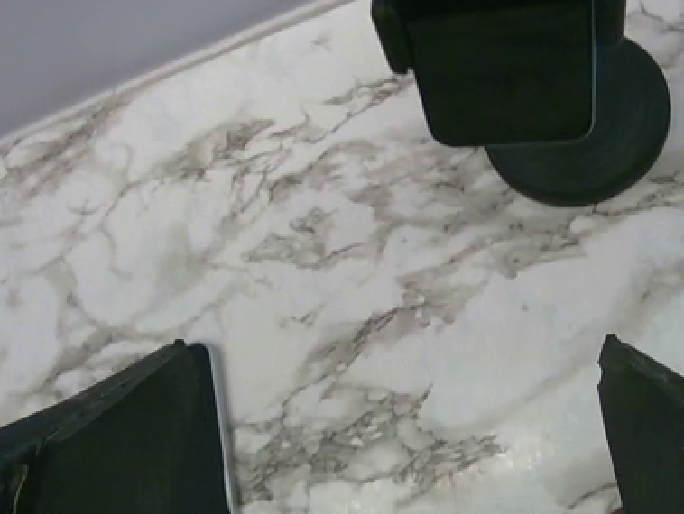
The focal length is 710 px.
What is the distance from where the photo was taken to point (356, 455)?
16.94 inches

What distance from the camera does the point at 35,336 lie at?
56.3 centimetres

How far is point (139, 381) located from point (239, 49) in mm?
460

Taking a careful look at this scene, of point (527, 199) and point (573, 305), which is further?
point (527, 199)

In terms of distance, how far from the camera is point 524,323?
0.41 m

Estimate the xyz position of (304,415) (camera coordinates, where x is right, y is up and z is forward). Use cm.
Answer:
(-2.3, -10.0, 45.2)

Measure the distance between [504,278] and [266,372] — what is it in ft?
0.55

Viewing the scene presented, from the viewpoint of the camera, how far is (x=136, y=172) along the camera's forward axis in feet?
1.85

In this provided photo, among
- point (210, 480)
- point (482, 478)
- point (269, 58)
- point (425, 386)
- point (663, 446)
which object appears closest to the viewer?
point (663, 446)

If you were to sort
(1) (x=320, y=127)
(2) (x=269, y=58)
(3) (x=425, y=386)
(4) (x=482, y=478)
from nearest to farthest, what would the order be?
(4) (x=482, y=478)
(3) (x=425, y=386)
(1) (x=320, y=127)
(2) (x=269, y=58)

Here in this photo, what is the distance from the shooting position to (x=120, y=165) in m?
0.57

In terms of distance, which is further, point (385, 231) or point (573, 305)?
point (385, 231)

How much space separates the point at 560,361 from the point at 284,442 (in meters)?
0.18

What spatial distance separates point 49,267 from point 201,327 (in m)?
0.15

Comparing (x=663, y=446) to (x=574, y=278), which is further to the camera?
(x=574, y=278)

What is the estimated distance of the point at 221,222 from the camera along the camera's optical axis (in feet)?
1.69

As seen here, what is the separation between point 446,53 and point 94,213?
38.2 cm

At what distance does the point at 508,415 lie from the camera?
397 millimetres

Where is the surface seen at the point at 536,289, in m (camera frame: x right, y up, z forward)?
(0.115, -0.019, 0.408)

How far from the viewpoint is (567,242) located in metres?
0.41

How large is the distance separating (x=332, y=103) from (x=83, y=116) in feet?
0.74

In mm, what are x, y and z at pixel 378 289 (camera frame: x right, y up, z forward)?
(24, -21, 452)

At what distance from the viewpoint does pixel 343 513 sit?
1.394ft
